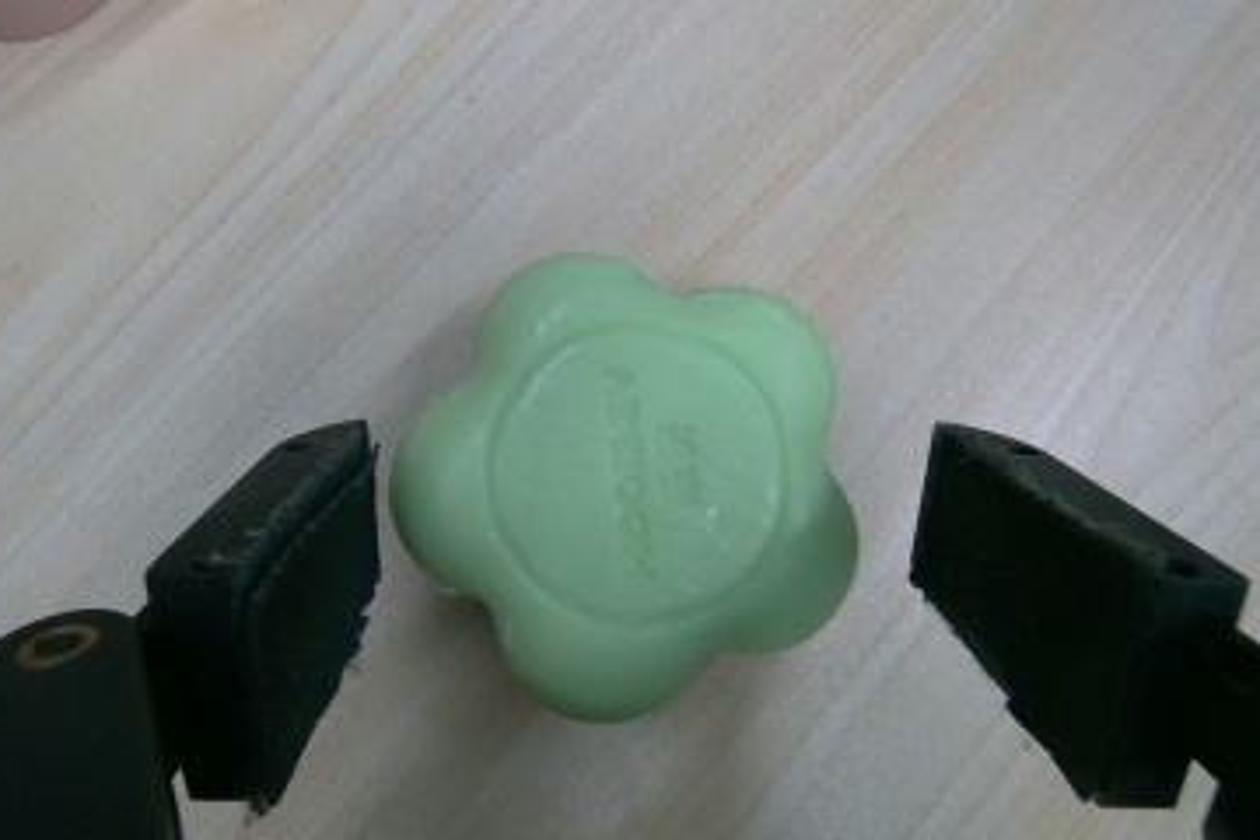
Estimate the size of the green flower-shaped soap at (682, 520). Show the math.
Real size: about 6.0 cm
Opposite edges: (492, 305), (791, 643)
Apparent size = sqrt((791 - 492)^2 + (643 - 305)^2) = 451 px
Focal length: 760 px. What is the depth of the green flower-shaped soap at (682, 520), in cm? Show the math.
Depth = focal length * real size / apparent size = 760 * 6.0 / 451 = 10.1 cm
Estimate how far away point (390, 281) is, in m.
0.14
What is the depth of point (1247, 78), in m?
0.15
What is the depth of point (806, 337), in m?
0.10
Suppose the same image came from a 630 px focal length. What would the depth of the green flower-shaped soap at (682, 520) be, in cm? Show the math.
Depth = focal length * real size / apparent size = 630 * 6.0 / 451 = 8.4 cm
